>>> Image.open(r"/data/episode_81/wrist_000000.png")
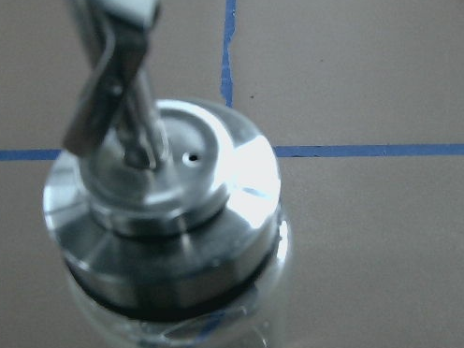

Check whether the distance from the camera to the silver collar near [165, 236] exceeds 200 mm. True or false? false
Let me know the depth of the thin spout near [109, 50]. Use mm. About 67 mm.
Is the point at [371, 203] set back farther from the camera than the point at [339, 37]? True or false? false
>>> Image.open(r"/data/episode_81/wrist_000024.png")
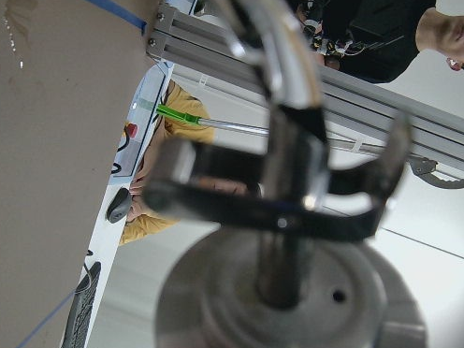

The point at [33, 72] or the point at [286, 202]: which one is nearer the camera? The point at [286, 202] is in front.
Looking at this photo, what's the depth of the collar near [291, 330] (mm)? It's roughly 137 mm from the lens.
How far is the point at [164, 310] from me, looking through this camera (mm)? It's about 151 mm away.
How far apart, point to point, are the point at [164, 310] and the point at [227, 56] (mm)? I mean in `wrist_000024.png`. The distance is about 447 mm.
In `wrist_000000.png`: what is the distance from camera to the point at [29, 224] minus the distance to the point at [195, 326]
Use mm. It's 188 mm deeper.
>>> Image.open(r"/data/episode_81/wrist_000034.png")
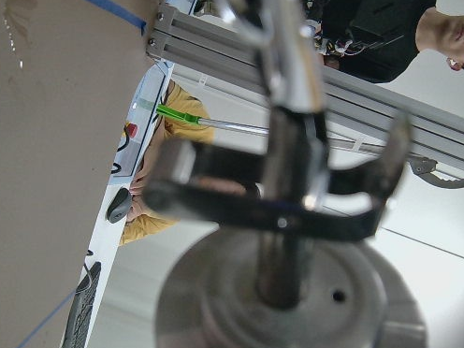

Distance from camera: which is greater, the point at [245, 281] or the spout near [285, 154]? That would be the point at [245, 281].
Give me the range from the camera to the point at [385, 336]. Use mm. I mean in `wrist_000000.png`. Looks like 232 mm.
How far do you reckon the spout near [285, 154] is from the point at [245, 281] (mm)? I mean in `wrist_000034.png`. Best guess: 50 mm.
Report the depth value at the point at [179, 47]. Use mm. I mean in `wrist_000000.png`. Estimated at 391 mm.
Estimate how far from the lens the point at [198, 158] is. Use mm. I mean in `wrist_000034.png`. I'd say 155 mm.
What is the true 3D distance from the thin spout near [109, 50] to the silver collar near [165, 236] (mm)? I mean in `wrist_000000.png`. It's about 37 mm.
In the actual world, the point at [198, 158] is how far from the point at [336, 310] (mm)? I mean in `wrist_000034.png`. It comes to 70 mm.
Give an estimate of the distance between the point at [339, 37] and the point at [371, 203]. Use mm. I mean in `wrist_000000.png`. The distance is about 177 mm.
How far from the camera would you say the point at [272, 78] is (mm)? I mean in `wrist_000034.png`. It's about 129 mm away.
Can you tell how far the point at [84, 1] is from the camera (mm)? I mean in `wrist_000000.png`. Around 63 mm.
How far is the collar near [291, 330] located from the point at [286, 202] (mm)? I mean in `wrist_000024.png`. Around 42 mm.
